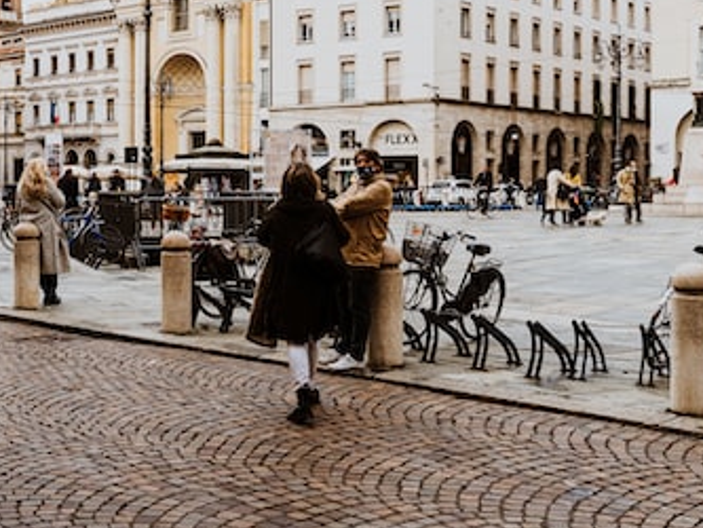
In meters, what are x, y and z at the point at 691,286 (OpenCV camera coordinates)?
(2.34, 0.15, 8.03)

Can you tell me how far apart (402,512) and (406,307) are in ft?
25.0

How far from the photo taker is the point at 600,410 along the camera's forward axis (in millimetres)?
8186

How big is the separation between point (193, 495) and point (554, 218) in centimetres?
2763

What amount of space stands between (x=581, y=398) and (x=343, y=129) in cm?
5912

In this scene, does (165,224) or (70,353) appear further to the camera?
(165,224)

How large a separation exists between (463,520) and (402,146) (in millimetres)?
59923

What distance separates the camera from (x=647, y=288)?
15.8 meters

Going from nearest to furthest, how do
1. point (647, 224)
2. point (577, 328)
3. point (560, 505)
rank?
point (560, 505) < point (577, 328) < point (647, 224)

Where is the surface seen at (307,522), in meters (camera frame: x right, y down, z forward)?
(-0.22, 1.25, 5.52)

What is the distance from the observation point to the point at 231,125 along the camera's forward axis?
74.1 meters

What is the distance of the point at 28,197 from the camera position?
46.1ft

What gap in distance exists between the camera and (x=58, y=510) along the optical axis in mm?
5587

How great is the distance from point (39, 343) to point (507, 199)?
1610 inches

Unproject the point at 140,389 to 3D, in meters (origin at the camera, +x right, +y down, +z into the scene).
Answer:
(-1.66, 0.99, 8.81)

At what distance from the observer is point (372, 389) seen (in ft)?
29.9

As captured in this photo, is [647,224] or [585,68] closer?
[647,224]

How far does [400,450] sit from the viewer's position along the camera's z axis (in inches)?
277

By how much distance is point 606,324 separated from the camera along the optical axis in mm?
12486

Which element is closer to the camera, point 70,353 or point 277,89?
point 70,353

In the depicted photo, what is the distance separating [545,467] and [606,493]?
1.81 ft

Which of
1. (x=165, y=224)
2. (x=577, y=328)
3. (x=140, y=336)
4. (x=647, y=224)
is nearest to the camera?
(x=577, y=328)

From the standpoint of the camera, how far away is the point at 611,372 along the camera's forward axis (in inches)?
381
